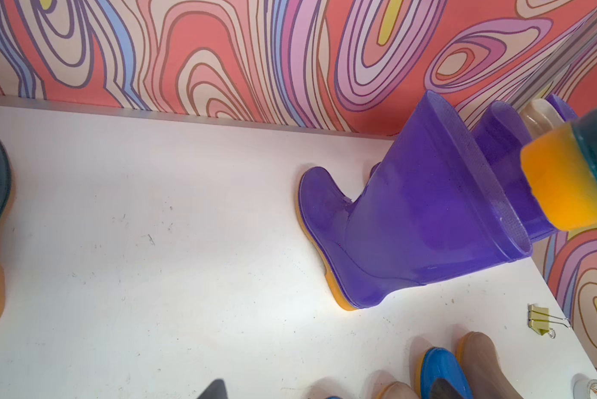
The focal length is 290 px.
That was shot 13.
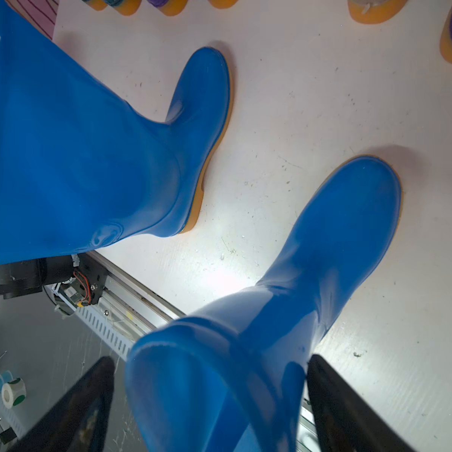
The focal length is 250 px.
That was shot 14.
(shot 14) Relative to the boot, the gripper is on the right.
